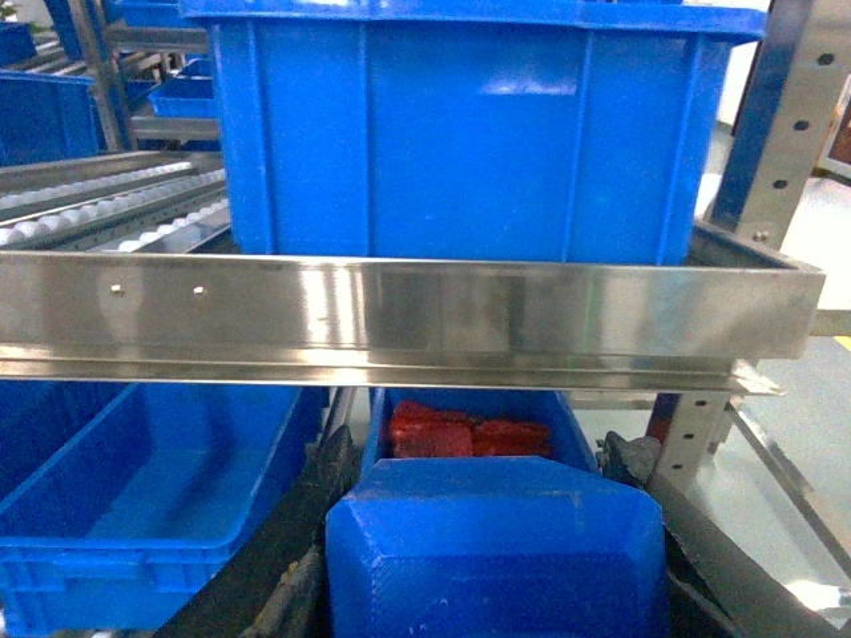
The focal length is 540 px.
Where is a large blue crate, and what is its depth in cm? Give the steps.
Pixel: (500, 129)
Edges: (222, 132), (710, 132)
Span in pixels = 710 - 222 = 488 px
Physical span ≈ 31.3 cm
Distance = focal length × physical span / span in pixels = 540 × 31.3 / 488 = 34.6 cm
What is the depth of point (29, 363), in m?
0.407
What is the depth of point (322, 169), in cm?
35.3
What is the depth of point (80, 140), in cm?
110.5
